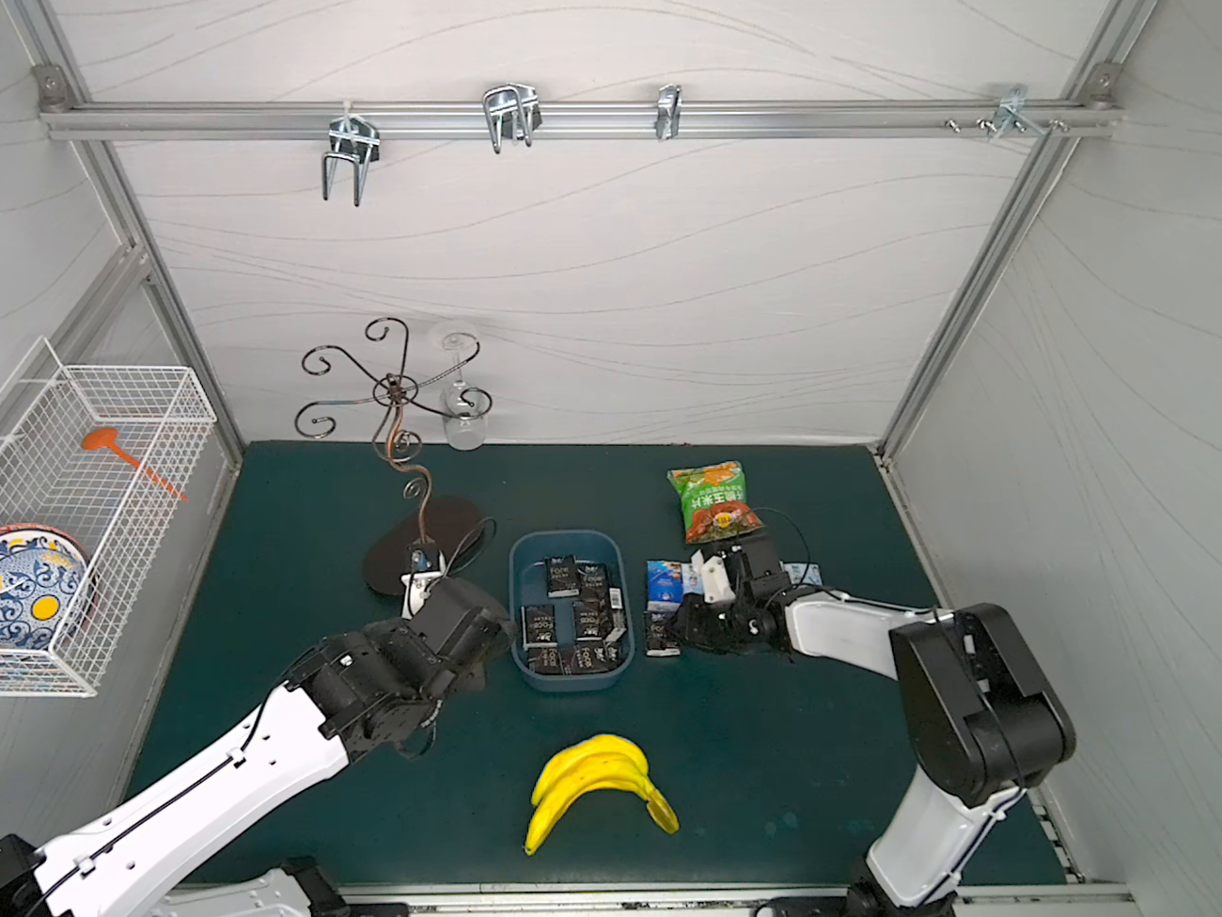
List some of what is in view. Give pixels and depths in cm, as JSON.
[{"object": "metal bracket hook", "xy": [1012, 111], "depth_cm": 78.1}, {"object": "clear glass cup", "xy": [464, 429], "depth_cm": 101.4}, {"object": "green snack bag", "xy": [713, 499], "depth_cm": 110.0}, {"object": "metal scroll stand dark base", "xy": [441, 536], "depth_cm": 108.9}, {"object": "small metal hook", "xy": [665, 121], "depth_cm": 79.3}, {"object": "orange plastic spoon", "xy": [104, 436], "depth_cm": 81.1}]
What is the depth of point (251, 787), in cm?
44.8
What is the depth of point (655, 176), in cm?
89.8
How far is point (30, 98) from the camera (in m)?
0.776
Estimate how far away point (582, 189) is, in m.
0.915
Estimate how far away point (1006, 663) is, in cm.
51.9
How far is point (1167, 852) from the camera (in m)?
0.740
